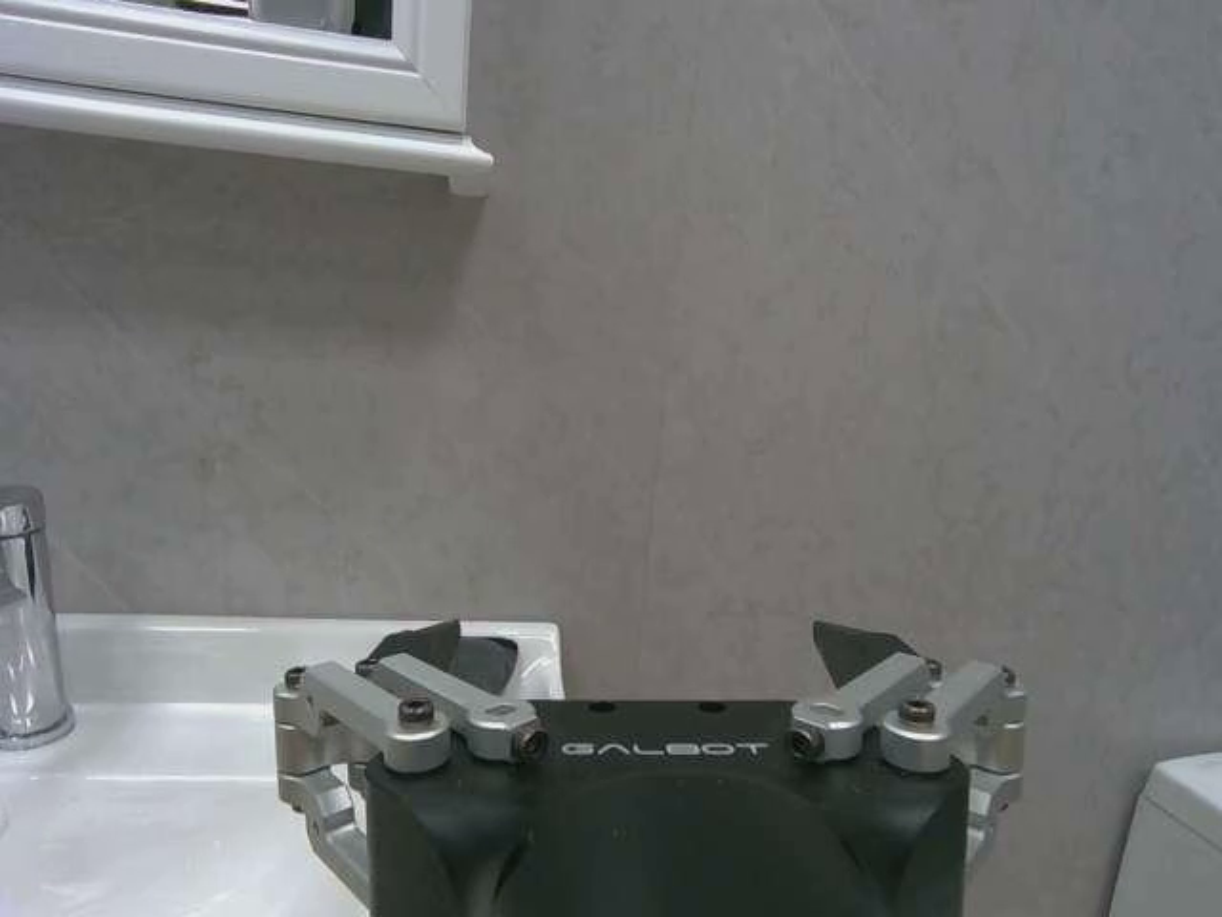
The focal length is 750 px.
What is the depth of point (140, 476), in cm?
60.0
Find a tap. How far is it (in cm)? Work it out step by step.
Location: (35, 711)
Endpoints: (37, 490), (37, 746)
Apparent span = 746 - 490 = 256 px
Actual span ≈ 19.3 cm
Depth = focal length · actual span / apparent span = 750 · 19.3 / 256 = 56.5 cm
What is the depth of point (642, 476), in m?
0.67
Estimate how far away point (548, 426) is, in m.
0.65
